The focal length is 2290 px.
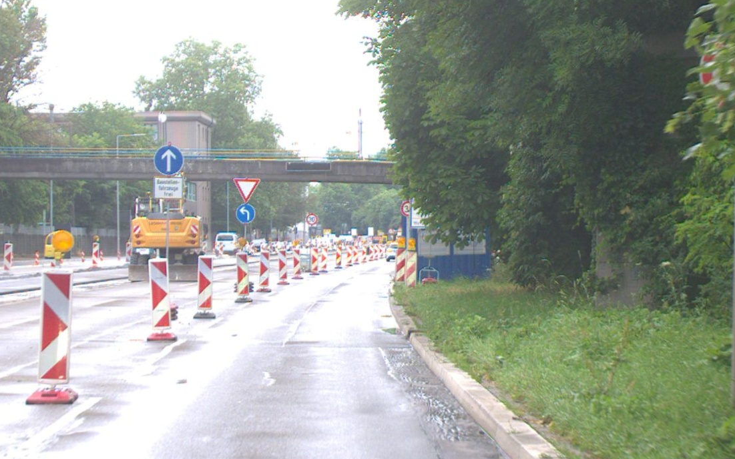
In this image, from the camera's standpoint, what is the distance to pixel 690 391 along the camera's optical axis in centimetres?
1761

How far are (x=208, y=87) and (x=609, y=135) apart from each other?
46.0ft

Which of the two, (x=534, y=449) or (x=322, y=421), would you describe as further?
(x=322, y=421)

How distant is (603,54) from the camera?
31473 mm

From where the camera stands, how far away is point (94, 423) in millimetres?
18626

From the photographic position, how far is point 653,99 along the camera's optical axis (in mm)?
33517

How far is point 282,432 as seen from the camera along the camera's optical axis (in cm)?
1804

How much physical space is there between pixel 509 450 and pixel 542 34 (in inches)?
736

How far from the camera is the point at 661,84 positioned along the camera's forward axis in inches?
1333

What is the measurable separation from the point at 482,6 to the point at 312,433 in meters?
18.4

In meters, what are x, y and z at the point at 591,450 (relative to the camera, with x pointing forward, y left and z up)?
(15.10, -1.48, -1.45)

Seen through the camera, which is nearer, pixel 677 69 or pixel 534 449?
pixel 534 449

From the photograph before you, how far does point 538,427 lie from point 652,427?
195 centimetres

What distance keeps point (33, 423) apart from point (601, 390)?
4621 millimetres

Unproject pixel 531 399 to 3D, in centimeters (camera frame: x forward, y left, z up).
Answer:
(1983, -142, -146)

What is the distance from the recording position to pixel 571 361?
2219cm

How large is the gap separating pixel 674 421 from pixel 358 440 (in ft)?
9.87

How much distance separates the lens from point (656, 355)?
2087 centimetres

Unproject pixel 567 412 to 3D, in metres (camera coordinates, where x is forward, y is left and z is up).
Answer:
(17.66, -1.54, -1.40)

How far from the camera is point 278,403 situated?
21153mm

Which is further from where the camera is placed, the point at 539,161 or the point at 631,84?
the point at 539,161

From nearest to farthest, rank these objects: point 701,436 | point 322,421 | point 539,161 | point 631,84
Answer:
point 701,436 → point 322,421 → point 631,84 → point 539,161

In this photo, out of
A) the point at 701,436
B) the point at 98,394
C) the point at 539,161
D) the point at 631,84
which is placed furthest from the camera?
the point at 539,161
